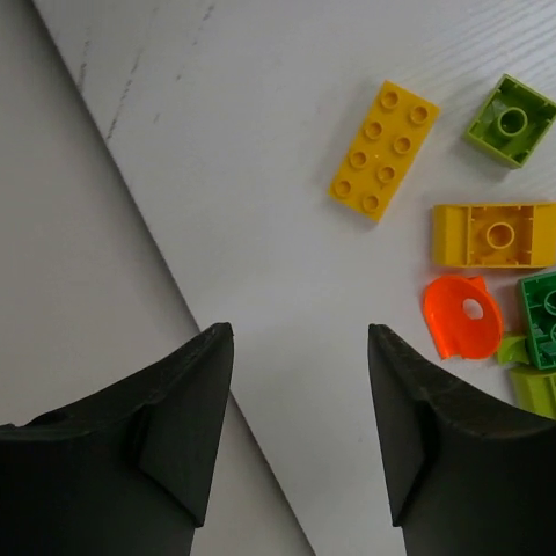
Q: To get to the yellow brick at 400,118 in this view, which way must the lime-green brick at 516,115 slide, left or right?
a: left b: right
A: a
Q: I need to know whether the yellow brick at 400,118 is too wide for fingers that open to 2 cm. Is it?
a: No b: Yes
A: b
